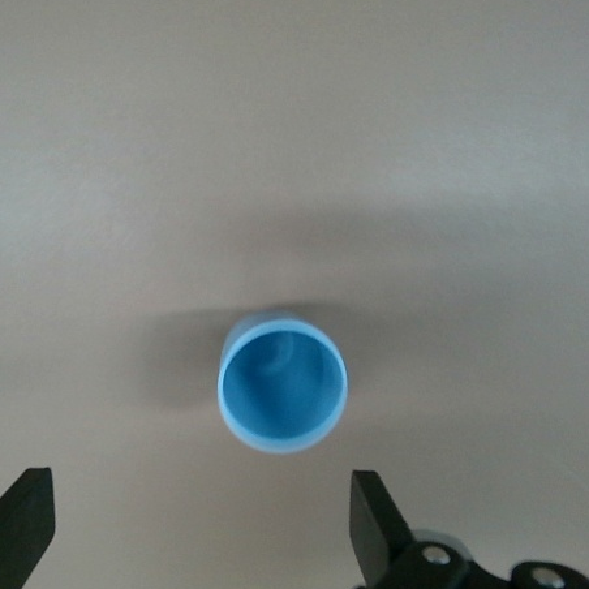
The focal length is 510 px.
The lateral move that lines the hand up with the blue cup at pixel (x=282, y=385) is 1.8in right.
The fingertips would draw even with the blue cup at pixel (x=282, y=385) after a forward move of 8.6in.
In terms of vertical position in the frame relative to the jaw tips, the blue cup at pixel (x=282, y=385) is further up.
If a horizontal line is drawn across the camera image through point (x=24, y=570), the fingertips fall above it.
